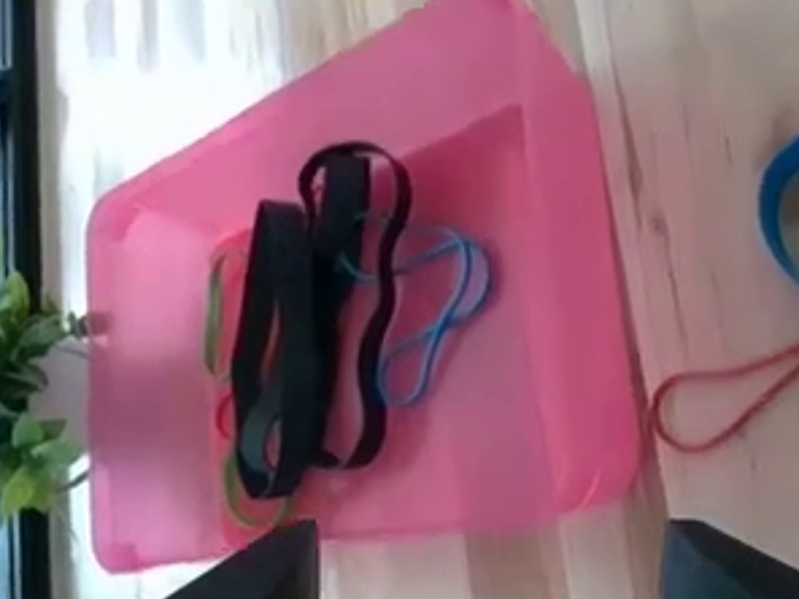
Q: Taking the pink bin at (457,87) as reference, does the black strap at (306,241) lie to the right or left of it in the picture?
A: left
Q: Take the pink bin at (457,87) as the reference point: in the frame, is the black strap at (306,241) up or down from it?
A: down
